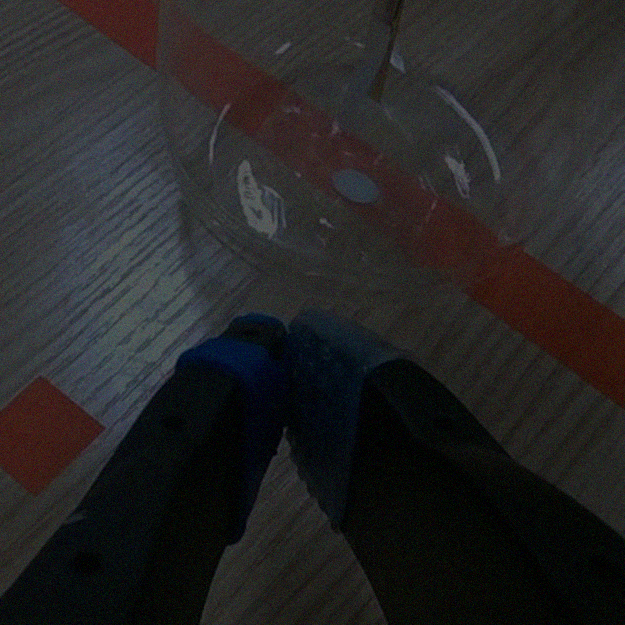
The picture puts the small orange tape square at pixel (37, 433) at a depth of 15.2 centimeters.
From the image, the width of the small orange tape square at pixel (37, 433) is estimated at 1.9 centimeters.
